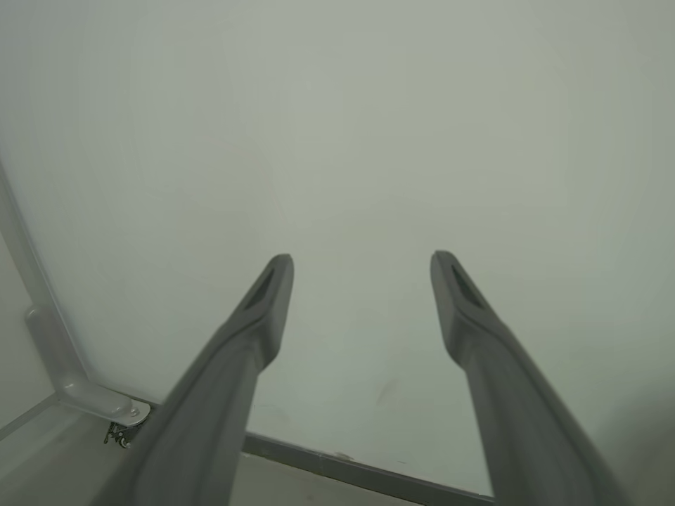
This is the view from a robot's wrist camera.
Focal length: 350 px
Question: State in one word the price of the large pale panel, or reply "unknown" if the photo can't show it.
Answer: unknown

Question: For this image, is the camera closer to the pale wall located at (386, 105) or not, when compared with the surface at (5, 53)?
Answer: Yes

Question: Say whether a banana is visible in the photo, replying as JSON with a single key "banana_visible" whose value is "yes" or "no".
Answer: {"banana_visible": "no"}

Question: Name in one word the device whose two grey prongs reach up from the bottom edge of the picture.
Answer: gripper

Question: Which is the far one, the surface at (283, 479) or the surface at (406, 156)?
Answer: The surface at (283, 479)

Question: In three-dimensional space, how far apart are the surface at (559, 245) and the surface at (257, 457)?
Answer: 21.0 inches

